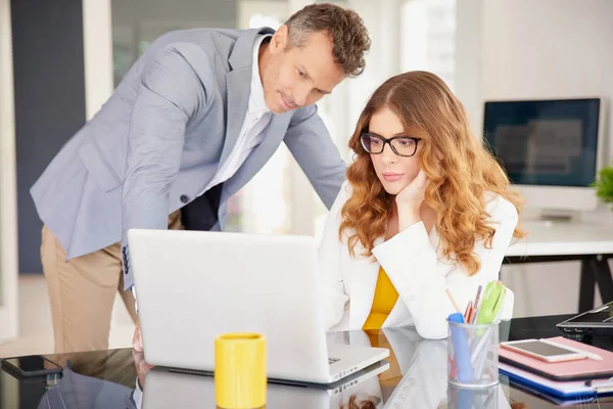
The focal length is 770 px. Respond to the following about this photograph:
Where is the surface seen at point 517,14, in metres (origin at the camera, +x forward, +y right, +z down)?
(4.11, 1.12, -1.01)

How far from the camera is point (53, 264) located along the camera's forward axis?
2.31m

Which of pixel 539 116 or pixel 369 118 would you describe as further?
pixel 539 116

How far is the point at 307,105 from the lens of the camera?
7.33 ft

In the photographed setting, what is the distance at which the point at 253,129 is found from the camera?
2.26m

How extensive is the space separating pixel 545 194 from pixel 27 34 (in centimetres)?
479

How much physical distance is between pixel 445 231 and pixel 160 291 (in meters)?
0.82

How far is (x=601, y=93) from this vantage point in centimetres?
353

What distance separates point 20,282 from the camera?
647 cm

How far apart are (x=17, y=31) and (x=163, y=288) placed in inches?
235

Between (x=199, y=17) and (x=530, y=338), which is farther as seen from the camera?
(x=199, y=17)

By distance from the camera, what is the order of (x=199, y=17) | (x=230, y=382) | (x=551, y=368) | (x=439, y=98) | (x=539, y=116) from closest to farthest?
(x=230, y=382), (x=551, y=368), (x=439, y=98), (x=539, y=116), (x=199, y=17)

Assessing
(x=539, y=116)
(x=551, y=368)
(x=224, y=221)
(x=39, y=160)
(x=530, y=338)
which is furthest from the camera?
(x=39, y=160)

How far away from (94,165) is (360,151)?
0.76 meters

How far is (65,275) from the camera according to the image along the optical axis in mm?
2293

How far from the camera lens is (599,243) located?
9.65 feet

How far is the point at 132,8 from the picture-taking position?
4.18 meters

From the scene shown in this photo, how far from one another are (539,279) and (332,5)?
8.06ft

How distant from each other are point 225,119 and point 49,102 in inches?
195

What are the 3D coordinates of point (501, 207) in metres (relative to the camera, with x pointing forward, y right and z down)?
(1.88, 0.48, 0.01)

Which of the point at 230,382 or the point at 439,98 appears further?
the point at 439,98

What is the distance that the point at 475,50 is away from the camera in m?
4.30

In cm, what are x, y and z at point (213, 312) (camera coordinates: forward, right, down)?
(123, -15, 17)
